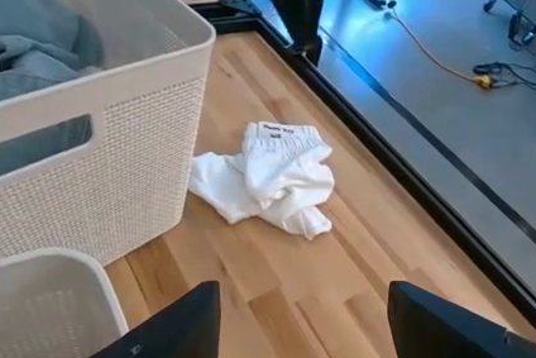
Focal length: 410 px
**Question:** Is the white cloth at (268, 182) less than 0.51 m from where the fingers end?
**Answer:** Yes

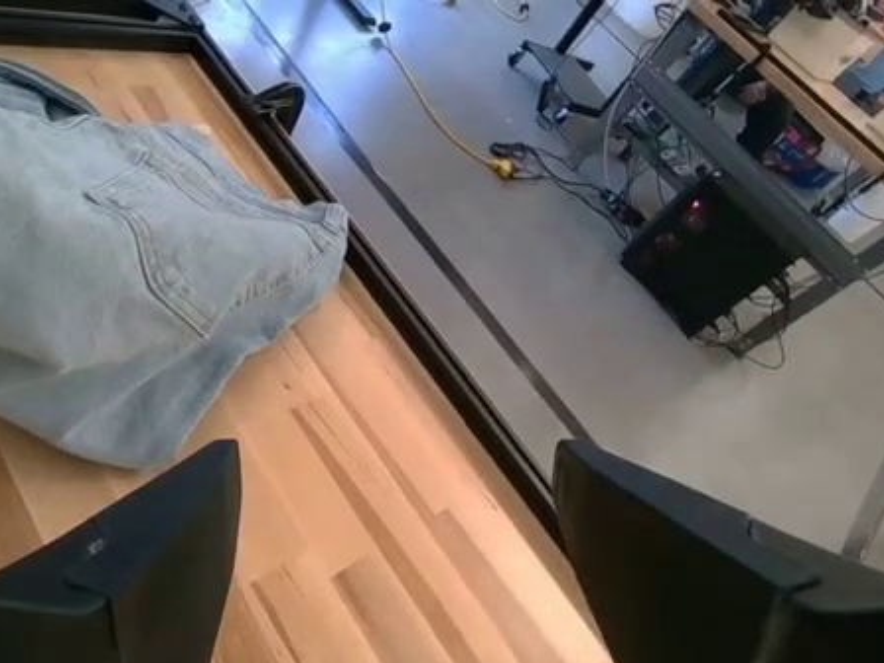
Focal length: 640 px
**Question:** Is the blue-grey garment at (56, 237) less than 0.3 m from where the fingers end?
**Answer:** Yes

